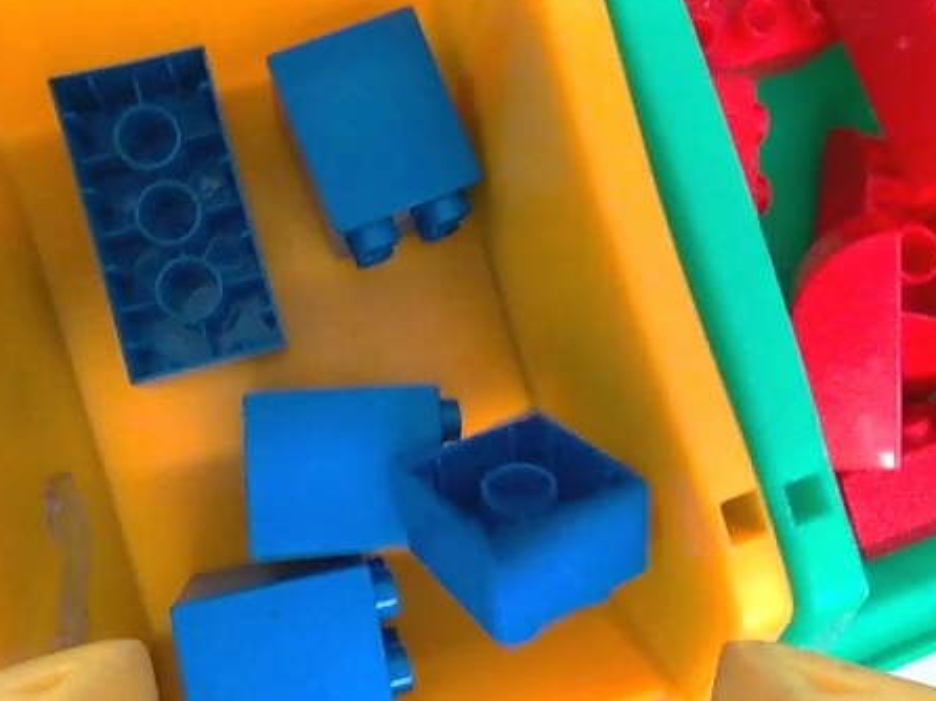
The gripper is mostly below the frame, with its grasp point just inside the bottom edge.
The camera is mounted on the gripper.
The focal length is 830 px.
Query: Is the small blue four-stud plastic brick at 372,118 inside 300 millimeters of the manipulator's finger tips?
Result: Yes.
